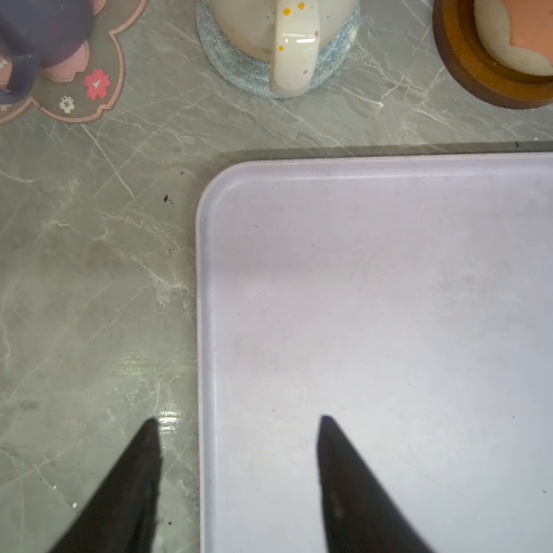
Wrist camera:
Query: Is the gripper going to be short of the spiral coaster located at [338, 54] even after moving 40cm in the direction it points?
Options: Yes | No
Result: No
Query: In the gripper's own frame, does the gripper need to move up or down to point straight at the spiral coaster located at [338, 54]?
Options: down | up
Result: up
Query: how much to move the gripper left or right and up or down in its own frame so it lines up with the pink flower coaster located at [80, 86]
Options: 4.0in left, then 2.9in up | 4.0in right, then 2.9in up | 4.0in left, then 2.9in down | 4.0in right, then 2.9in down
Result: 4.0in left, then 2.9in up
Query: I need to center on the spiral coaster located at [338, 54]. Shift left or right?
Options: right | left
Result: right
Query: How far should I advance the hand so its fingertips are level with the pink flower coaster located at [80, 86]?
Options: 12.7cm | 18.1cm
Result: 18.1cm
